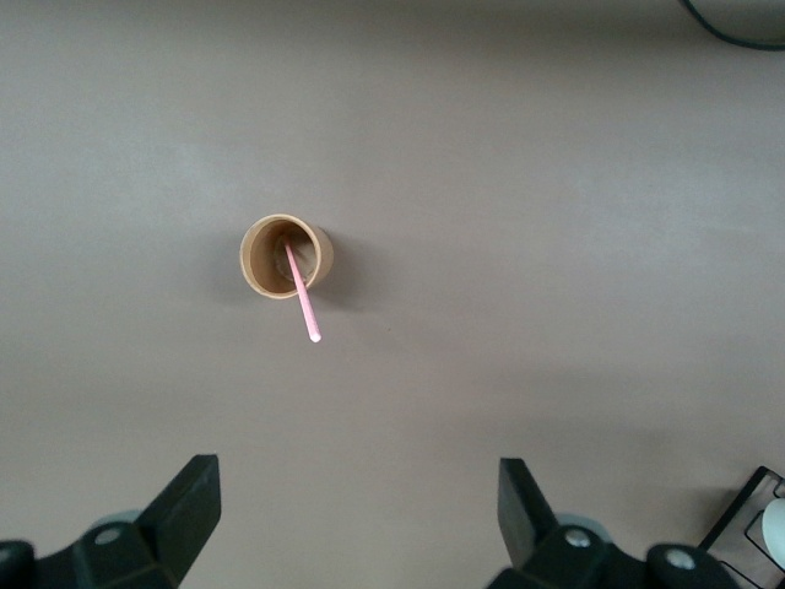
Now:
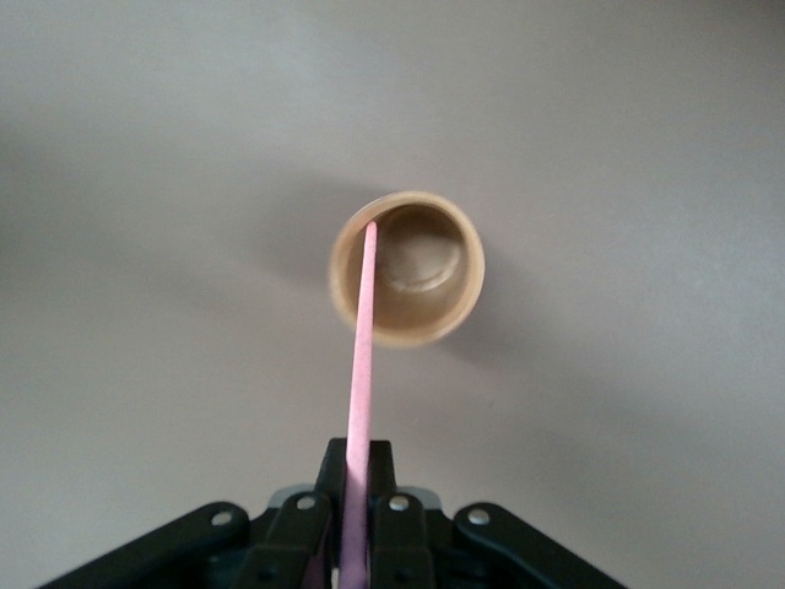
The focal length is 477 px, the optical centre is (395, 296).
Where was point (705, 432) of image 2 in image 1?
[524, 301]
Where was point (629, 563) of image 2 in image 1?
[521, 407]
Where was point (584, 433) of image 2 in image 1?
[452, 331]
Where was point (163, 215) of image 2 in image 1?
[139, 292]
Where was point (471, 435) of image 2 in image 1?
[383, 359]
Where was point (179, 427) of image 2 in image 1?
[193, 431]
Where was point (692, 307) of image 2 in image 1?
[479, 227]
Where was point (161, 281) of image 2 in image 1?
[150, 335]
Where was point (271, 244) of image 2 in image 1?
[213, 285]
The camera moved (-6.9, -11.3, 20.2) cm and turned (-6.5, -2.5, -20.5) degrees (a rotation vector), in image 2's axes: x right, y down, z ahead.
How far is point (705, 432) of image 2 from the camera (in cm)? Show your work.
Match in image 1: (524, 301)
Lens distortion: small
Without the rotation = (524, 301) rotated by (6.5, 2.5, 20.5) degrees = (546, 297)
Parallax in x = 546 - 705 = -159 px
Pixels from centre = 546 - 395 = 151 px
Depth = (focal length * move right - pixels from centre * move ahead) / parallax = (477 * (-6.9) - 151 * 20.2) / (-159) = (-3291.3 - 3050.2) / (-159) = -6341.5 / (-159) = 39.9 cm
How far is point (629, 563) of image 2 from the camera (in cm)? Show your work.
Match in image 1: (521, 407)
Lens distortion: small
Without the rotation = (521, 407) rotated by (6.5, 2.5, 20.5) degrees = (503, 393)
Parallax in y = 393 - 563 = -170 px
Pixels from centre = 393 - 296 = 97 px
Depth = (focal length * move down - pixels from centre * move ahead) / parallax = (477 * (-11.3) - 97 * 20.2) / (-170) = (-5390.1 - 1959.4) / (-170) = -7349.5 / (-170) = 43.2 cm
